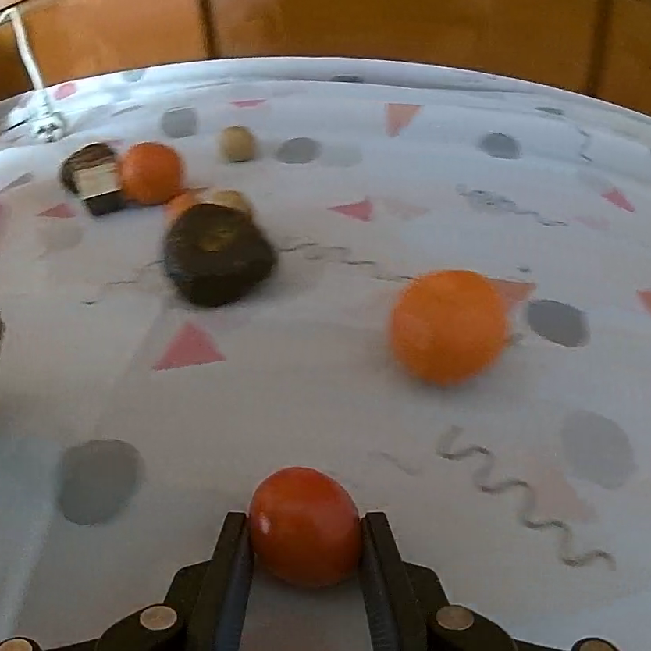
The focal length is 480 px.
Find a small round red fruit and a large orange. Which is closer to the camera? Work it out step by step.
Small round red fruit: pixel (304, 521), depth ≈ 10.9 cm
Large orange: pixel (451, 323), depth ≈ 14.2 cm
Depths: 10.9 < 14.2
Closer: small round red fruit
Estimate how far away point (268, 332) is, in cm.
18.3
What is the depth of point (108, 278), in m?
0.210
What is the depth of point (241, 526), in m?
0.113
